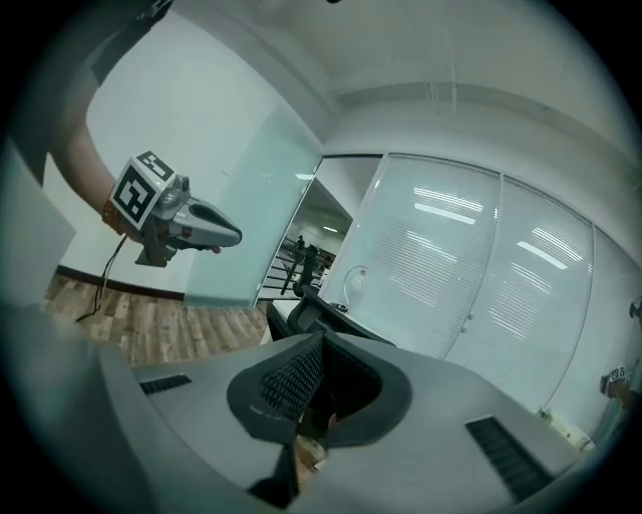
pixel <340, 181> vs pixel <379, 229> closest ... pixel <379, 229>
pixel <334, 301> vs pixel <309, 162> closest ... pixel <334, 301>
pixel <457, 312> vs pixel <403, 142> closest ... pixel <457, 312>
pixel <388, 238> camera range (centimeters) ... 116
pixel <388, 238> → pixel <403, 142> length (centimeters) ... 109
